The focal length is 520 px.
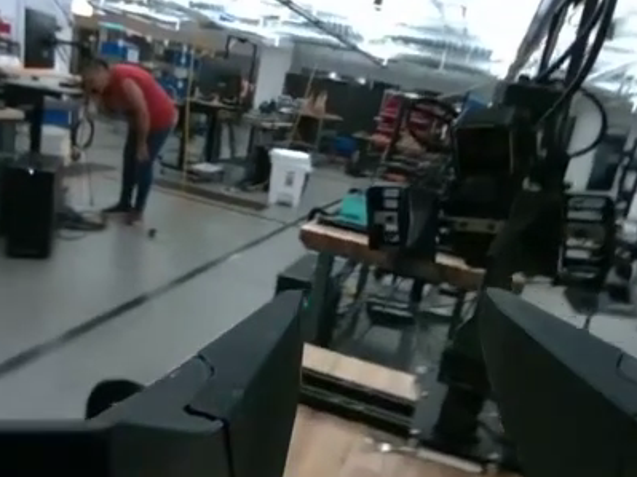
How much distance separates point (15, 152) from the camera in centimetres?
382.9

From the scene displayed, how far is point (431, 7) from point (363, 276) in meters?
3.438

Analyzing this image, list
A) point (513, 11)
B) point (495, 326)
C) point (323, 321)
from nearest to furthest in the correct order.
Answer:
point (495, 326) → point (323, 321) → point (513, 11)

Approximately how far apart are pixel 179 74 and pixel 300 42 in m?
1.343

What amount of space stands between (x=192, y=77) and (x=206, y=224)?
1.817 meters

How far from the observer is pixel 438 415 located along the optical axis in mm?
754

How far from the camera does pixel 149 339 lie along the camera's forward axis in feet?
8.580

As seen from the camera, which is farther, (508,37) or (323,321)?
(508,37)

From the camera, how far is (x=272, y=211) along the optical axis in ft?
17.777

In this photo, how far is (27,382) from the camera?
2142mm

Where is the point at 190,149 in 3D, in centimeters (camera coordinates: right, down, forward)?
(-139.7, -98.9, 576.9)

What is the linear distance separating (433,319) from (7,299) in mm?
2275

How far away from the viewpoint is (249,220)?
16.778ft

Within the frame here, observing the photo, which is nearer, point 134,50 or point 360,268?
point 360,268

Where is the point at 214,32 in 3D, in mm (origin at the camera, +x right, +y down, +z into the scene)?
(-1094, -2189, 5493)

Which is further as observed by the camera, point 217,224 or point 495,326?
point 217,224

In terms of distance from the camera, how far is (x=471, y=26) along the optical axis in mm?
4978

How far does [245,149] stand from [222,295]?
2779mm

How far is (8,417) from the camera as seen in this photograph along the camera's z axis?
6.294 ft

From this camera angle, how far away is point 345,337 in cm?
264.2

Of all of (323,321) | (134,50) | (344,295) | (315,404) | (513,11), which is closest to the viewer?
(315,404)

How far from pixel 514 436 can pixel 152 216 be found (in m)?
4.894

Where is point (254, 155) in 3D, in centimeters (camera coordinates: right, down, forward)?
(-69.0, -91.3, 570.8)
